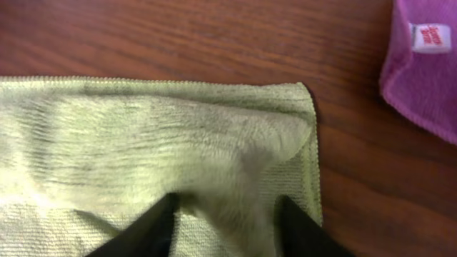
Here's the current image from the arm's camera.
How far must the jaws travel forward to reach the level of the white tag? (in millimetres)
66 millimeters
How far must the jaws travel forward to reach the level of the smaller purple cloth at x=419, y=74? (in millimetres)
58 millimeters
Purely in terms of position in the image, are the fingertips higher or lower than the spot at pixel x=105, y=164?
lower
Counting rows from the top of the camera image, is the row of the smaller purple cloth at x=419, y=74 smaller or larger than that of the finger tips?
smaller
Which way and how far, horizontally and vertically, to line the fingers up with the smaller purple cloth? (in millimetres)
108 millimeters right, 45 millimeters up
